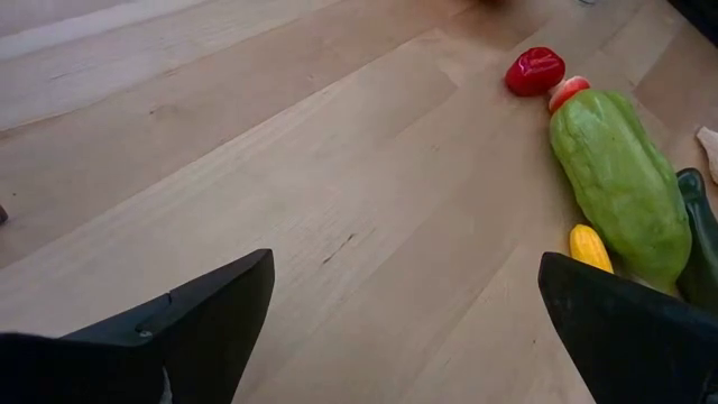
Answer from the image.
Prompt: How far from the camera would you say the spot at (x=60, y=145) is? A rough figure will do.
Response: Approx. 15cm.

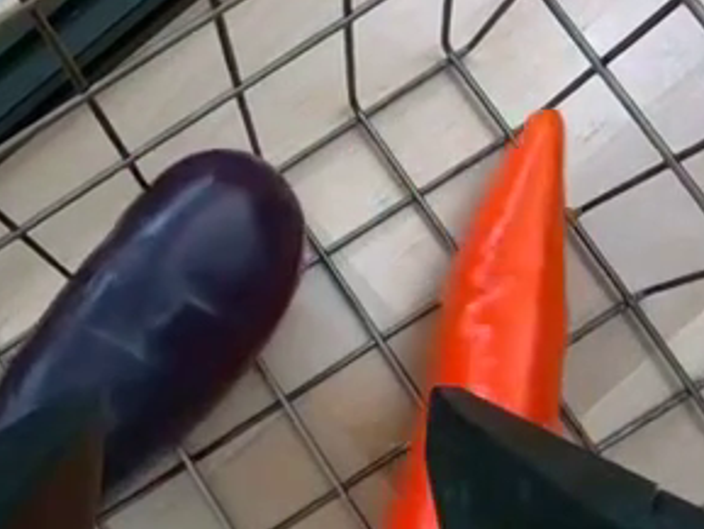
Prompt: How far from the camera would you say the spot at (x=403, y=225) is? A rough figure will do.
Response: Approx. 21cm.

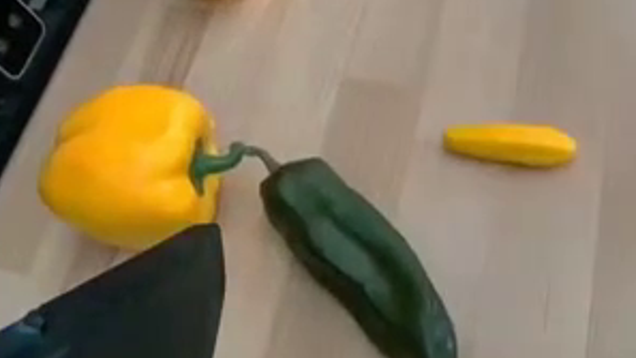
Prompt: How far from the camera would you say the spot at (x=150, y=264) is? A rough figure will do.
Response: Approx. 9cm.

